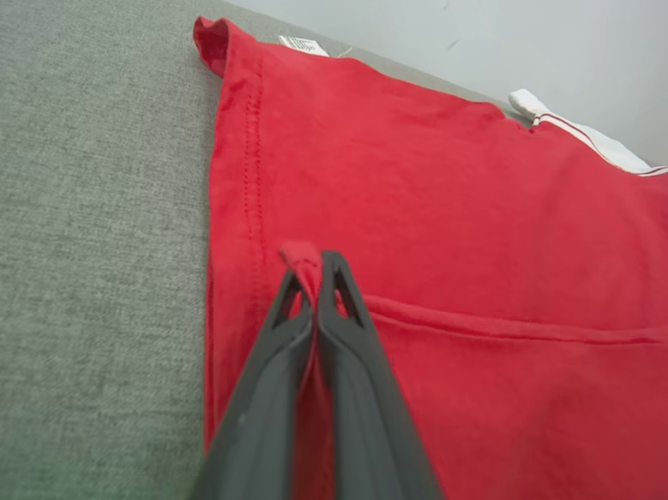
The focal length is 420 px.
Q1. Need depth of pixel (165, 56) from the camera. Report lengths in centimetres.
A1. Approximately 19.9cm.

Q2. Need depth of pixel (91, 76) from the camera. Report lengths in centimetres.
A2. Approximately 16.5cm.

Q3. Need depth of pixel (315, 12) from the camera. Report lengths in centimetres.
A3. Approximately 49.4cm.

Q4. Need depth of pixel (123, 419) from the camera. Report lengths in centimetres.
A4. Approximately 9.5cm.

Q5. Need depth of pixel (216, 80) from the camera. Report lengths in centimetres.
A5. Approximately 20.3cm.

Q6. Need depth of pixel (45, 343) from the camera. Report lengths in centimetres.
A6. Approximately 9.7cm.

